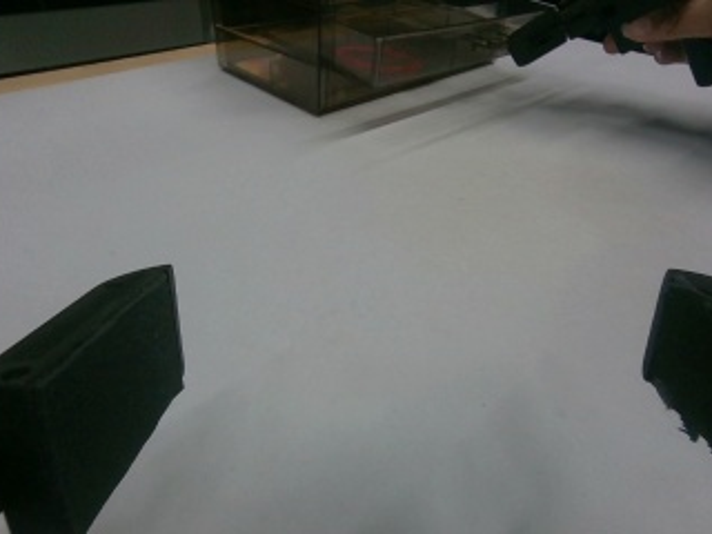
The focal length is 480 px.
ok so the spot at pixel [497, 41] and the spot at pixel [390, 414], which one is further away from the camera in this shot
spot at pixel [497, 41]
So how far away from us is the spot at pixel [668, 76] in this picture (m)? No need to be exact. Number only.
0.48
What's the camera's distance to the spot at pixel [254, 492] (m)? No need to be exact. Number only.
0.14
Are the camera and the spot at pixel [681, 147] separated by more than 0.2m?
yes
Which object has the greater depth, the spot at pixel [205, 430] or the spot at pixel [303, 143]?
spot at pixel [303, 143]
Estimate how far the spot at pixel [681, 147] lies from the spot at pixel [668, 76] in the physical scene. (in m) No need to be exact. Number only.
0.19
